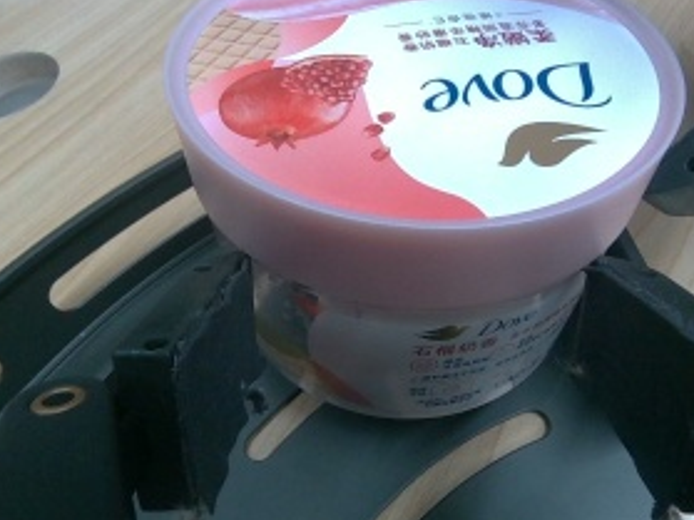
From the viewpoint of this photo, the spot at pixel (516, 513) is 0.130 m away.
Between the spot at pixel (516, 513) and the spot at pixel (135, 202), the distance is 0.133 m.
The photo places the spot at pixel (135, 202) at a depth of 0.159 m.
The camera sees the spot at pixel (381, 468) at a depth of 0.140 m.
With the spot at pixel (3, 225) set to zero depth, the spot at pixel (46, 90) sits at 0.055 m.
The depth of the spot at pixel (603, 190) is 0.070 m.
